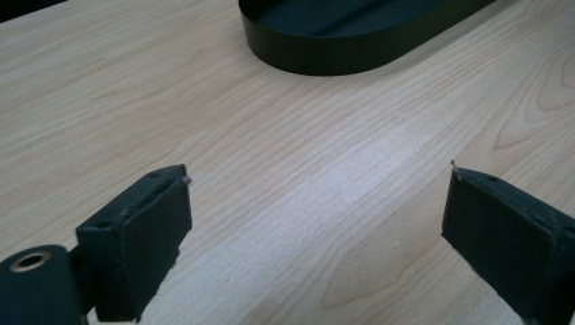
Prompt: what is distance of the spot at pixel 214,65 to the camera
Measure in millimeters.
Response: 243mm.

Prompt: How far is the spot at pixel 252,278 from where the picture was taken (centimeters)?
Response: 13.4cm.

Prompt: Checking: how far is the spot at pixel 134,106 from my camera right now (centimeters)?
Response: 22.1cm.

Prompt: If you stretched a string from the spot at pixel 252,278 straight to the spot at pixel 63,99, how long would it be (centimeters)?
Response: 22.1cm.

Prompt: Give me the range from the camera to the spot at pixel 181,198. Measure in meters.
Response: 0.087m.

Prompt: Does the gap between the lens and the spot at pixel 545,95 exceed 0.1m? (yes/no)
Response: Yes.

